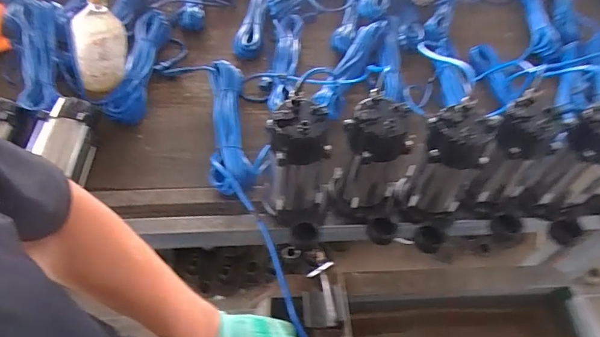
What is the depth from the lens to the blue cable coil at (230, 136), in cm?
87.0
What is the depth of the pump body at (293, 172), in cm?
68.1
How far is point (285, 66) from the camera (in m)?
0.973
